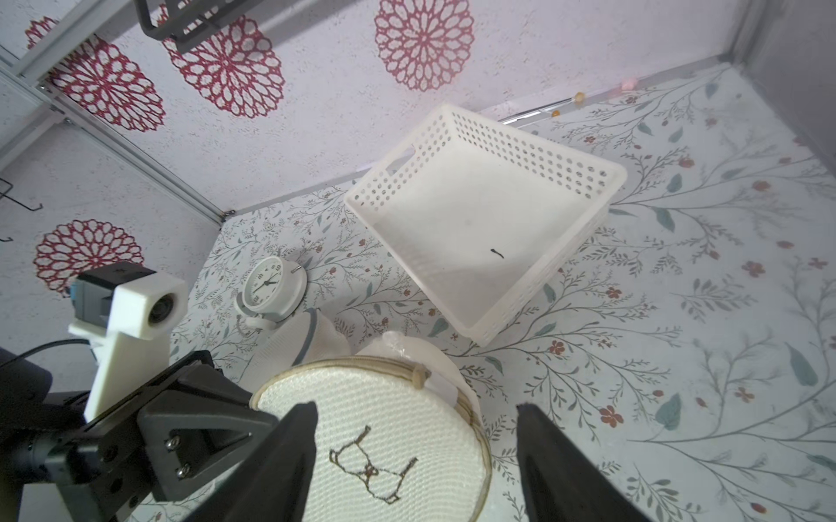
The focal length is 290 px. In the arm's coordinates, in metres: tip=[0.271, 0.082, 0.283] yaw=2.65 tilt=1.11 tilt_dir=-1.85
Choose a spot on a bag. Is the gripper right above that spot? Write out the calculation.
Bag: pixel (407, 433)
Going straight down, the gripper lands at: (483, 444)
Gap right in the image ≈ -0.041 m
Gap up in the image ≈ 0.004 m
Image right, in the arm's axes = (cos(yaw), sin(yaw)) = (cos(2.65), sin(2.65)) = (-0.882, 0.472)
Image up, in the arm's axes = (-sin(yaw), cos(yaw)) = (-0.472, -0.882)
Move = gap right × image right + gap up × image up = -0.041 × (-0.882, 0.472) + 0.004 × (-0.472, -0.882) = (0.034, -0.023) m
Target = tip + move = (0.271, 0.082) + (0.034, -0.023) = (0.305, 0.059) m
Distance to move = √(0.034² + (-0.023)²) = 0.041 m
Lined up (within 0.02 m)? 0.041 ≥ 0.02, so no
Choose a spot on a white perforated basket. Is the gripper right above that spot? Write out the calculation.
White perforated basket: pixel (520, 135)
Going straight down, the gripper lands at: (483, 444)
Gap right in the image ≈ 0.080 m
Gap up in the image ≈ 0.363 m
Image right, in the arm's axes = (cos(yaw), sin(yaw)) = (cos(2.65), sin(2.65)) = (-0.882, 0.472)
Image up, in the arm's axes = (-sin(yaw), cos(yaw)) = (-0.472, -0.882)
Move = gap right × image right + gap up × image up = 0.080 × (-0.882, 0.472) + 0.363 × (-0.472, -0.882) = (-0.242, -0.282) m
Target = tip + move = (0.271, 0.082) + (-0.242, -0.282) = (0.029, -0.200) m
Distance to move = √((-0.242)² + (-0.282)²) = 0.372 m
Lined up (within 0.02 m)? 0.372 ≥ 0.02, so no
